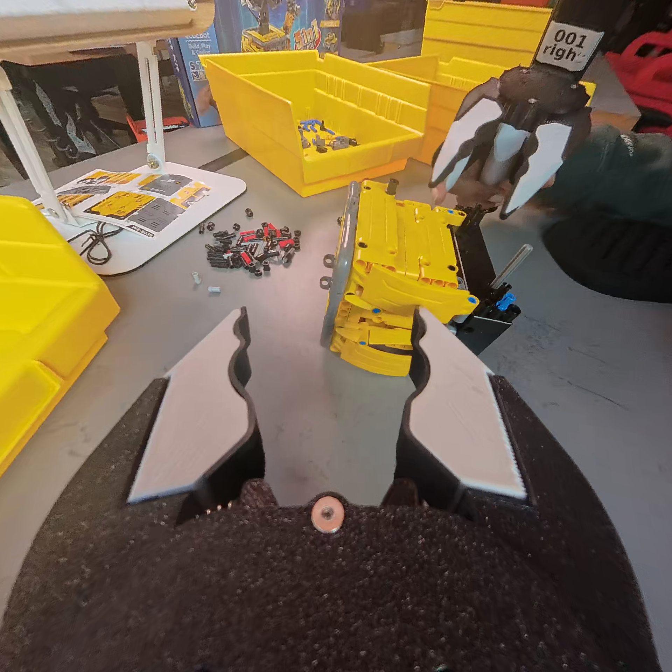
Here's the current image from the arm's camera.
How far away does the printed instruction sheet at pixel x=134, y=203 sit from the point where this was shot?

32.0 cm

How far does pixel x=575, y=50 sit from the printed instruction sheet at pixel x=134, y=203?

44.1 cm

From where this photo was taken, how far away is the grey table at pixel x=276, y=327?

23.6 cm

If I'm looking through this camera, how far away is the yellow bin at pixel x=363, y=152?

36.1 cm

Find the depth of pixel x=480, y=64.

49.8 cm

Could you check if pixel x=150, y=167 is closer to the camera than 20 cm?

no

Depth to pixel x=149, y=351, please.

21.6 cm

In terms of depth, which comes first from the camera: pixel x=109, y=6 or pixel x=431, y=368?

pixel x=431, y=368

